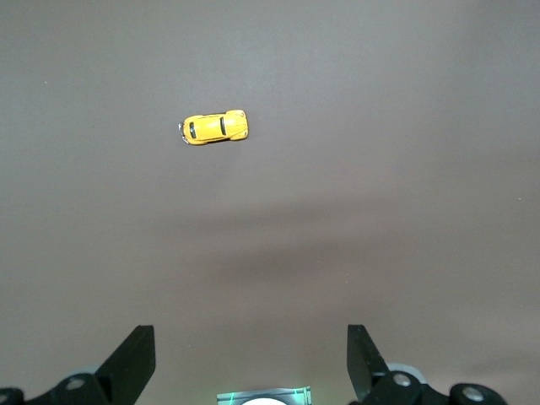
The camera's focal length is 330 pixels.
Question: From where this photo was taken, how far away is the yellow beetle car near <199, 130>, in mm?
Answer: The yellow beetle car near <199, 130> sits about 524mm away.

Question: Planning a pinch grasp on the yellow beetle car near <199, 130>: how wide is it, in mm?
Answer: The yellow beetle car near <199, 130>: about 44mm.

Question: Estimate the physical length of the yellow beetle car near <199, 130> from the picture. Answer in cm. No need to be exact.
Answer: Around 11cm long.

